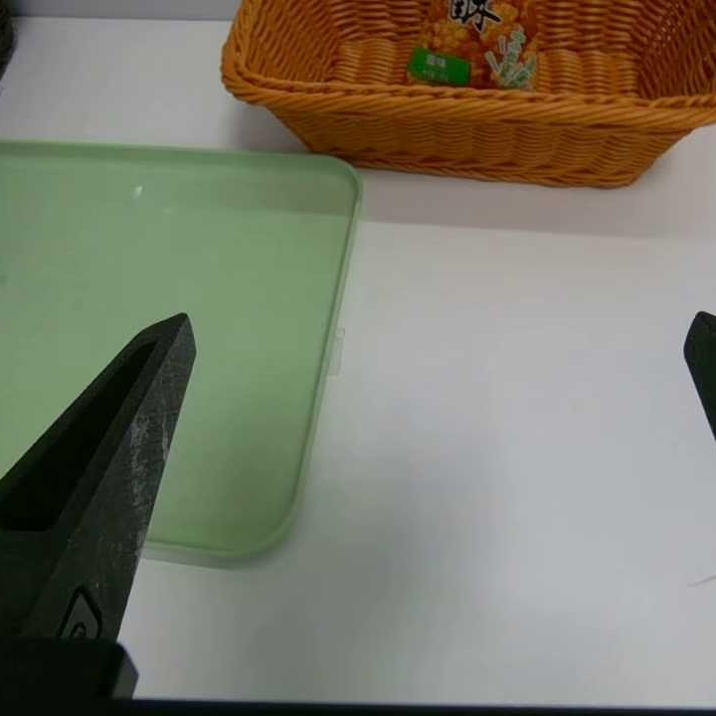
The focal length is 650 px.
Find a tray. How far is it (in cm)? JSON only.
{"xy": [140, 235], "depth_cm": 42.5}
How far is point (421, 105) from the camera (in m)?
0.346
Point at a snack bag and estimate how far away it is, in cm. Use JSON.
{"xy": [476, 46], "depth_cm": 40.5}
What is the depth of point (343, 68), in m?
0.479
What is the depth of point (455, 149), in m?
0.402
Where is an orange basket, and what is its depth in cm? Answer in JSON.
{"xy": [643, 78], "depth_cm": 45.1}
